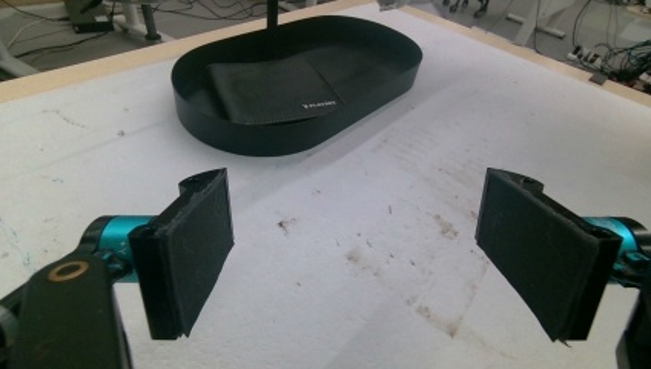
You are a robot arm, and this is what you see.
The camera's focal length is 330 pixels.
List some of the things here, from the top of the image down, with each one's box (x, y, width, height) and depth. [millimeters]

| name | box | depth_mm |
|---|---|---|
| black oval tray | [172, 15, 250, 142] | 422 |
| black pouch | [207, 57, 137, 68] | 319 |

